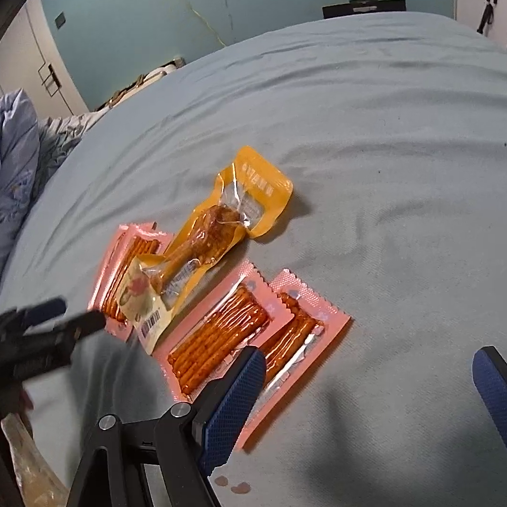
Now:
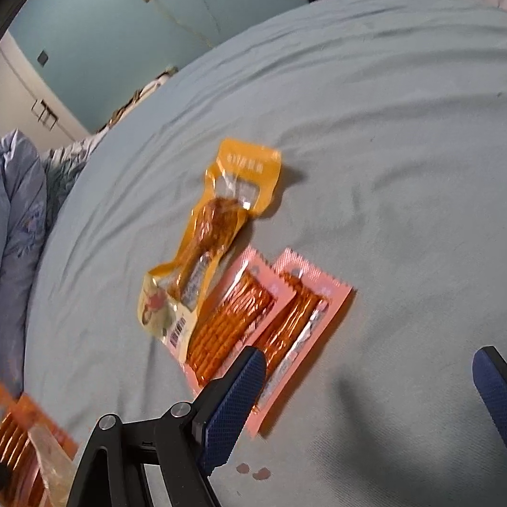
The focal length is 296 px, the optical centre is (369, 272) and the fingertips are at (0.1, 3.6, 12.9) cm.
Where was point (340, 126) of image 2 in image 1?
[349, 152]
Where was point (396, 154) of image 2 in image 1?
[403, 189]
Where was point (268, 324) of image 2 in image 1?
[262, 343]
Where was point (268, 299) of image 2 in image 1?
[264, 318]
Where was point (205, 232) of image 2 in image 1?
[200, 238]
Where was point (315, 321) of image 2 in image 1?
[310, 345]
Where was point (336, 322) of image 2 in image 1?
[331, 348]
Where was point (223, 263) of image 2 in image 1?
[209, 274]
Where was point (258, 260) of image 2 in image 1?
[255, 276]
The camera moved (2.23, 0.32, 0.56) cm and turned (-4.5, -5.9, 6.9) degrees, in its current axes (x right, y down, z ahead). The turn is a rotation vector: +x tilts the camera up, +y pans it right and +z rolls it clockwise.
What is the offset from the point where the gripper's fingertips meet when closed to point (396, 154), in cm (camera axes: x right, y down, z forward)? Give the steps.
Match in image 1: (403, 189)
Lens distortion: small
Corrected for the turn = (403, 189) rotated by (4.5, 5.9, -6.9) degrees = (423, 156)
Disparity in x = 423 - 396 = 27 px
Pixels from centre = 423 - 369 = 54 px
Depth = (focal length * move right - pixels from centre * move ahead) / disparity = (296 * 2.23 - 54 * 0.56) / 27 = (660.08 - 30.24) / 27 = 629.84 / 27 = 23.3 cm
Right of the camera: about 2.3 cm
Down from the camera: about -9.9 cm
From the fingertips = (right, down, depth) - fingertips = (2.3, -9.9, 23.3) - (0.1, 3.6, 12.9) = (2.2, -13.5, 10.4) cm
Between the fingers? no
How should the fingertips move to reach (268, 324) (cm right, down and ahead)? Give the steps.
Match in image 1: (262, 343)
Lens distortion: small
Corrected for the turn = (262, 343) rotated by (4.5, 5.9, -6.9) degrees = (304, 327)
Disparity in x = 304 - 268 = 36 px
Pixels from centre = 304 - 369 = -65 px
Depth = (focal length * move right - pixels from centre * move ahead) / disparity = (296 * 2.23 - (-65) * 0.56) / 36 = (660.08 - (-36.4)) / 36 = 696.48 / 36 = 19.3 cm
Right of the camera: about -6.9 cm
Down from the camera: about 3.6 cm
From the fingertips = (right, down, depth) - fingertips = (-6.9, 3.6, 19.3) - (0.1, 3.6, 12.9) = (-7.0, 0.0, 6.4) cm
Between the fingers? no
